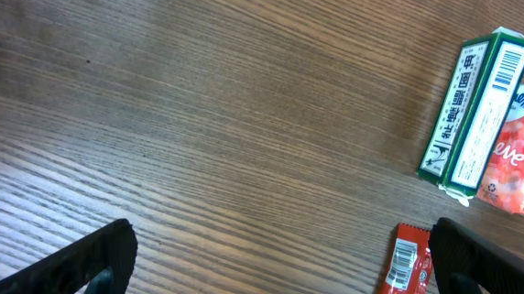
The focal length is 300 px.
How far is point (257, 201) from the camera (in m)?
0.197
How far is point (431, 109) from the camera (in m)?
0.201
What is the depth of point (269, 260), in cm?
20.3
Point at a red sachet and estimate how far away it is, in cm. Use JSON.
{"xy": [410, 266], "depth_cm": 20.3}
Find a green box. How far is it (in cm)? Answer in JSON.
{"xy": [495, 55], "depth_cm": 16.5}
